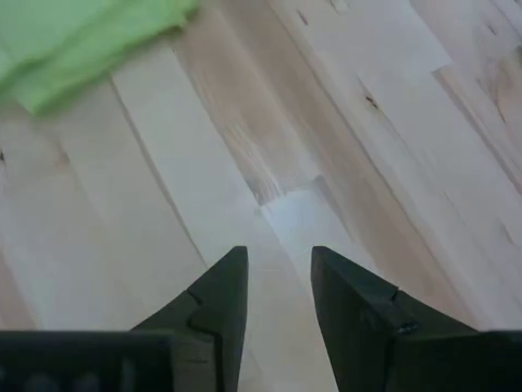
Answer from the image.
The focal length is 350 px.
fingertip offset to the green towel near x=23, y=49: 6.0 inches left, 2.6 inches up and 5.7 inches forward
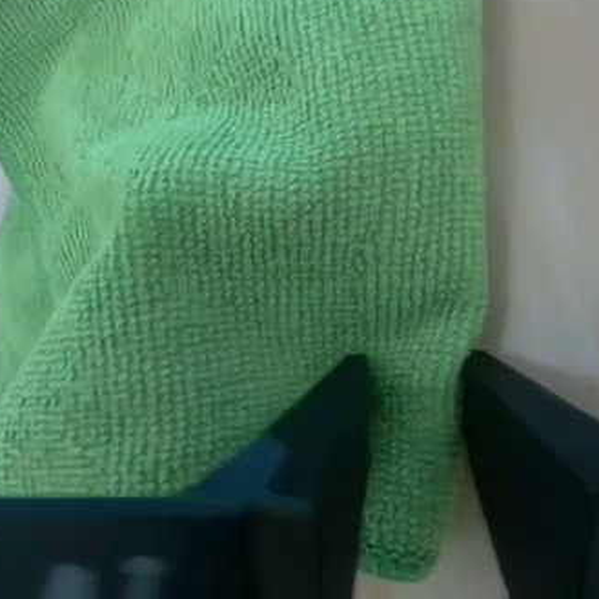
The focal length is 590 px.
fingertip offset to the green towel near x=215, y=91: 1.5 inches left, 2.0 inches up and 1.1 inches forward
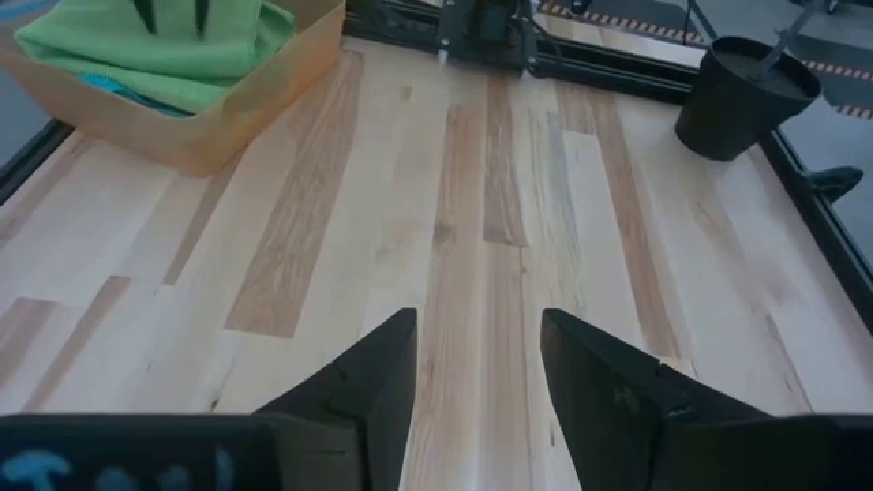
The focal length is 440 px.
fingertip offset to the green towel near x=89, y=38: 11.4 inches left, 3.5 inches up and 11.3 inches forward
